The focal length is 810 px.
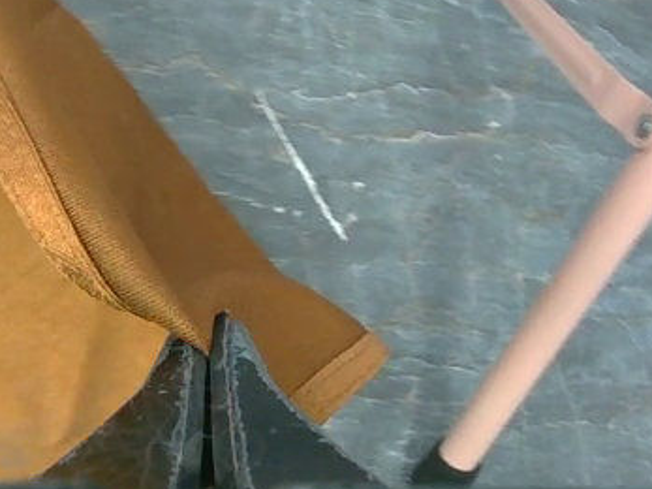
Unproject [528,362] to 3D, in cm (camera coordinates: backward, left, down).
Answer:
(-25.3, -6.0, 3.5)

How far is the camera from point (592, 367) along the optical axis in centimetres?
33.9

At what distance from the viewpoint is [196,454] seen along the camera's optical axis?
3.50 inches

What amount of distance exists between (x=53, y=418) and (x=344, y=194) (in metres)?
0.140

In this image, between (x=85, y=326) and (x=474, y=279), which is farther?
(x=474, y=279)

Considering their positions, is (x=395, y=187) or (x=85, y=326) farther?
(x=395, y=187)

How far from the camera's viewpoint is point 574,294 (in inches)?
9.33

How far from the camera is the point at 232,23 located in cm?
33.2

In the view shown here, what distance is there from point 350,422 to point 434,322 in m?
0.052

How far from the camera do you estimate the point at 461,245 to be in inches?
13.23

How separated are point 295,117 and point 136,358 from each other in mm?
116

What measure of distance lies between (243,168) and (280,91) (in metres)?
0.038

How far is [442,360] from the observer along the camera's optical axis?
0.320 metres

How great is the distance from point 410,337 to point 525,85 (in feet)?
0.415

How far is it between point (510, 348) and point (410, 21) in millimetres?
164

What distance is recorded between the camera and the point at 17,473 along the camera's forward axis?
0.856 ft

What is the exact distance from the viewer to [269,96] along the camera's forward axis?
328mm

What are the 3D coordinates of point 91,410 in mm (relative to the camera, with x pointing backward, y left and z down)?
(-274, 82, 58)

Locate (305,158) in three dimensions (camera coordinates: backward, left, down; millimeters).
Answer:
(-325, 9, -34)

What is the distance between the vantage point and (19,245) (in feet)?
0.925
